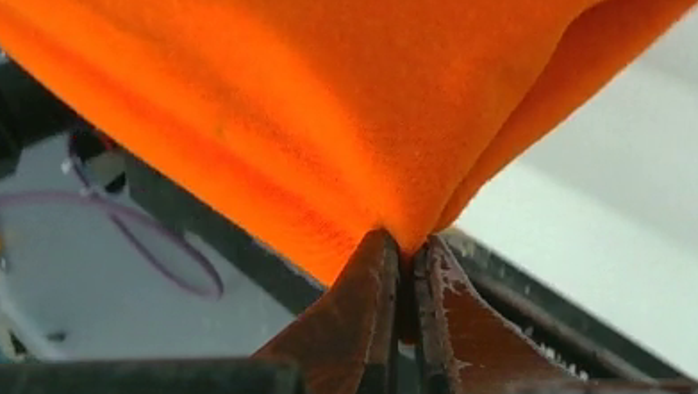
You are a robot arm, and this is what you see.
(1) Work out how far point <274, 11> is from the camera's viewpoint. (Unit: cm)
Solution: 17.2 centimetres
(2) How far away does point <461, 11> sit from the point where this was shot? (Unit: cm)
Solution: 17.2 centimetres
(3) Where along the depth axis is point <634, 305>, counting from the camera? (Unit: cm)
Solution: 31.4 centimetres
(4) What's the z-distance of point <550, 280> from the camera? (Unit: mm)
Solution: 342 millimetres
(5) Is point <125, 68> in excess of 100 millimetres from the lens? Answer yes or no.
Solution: yes
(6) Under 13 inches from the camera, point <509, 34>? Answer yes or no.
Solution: yes
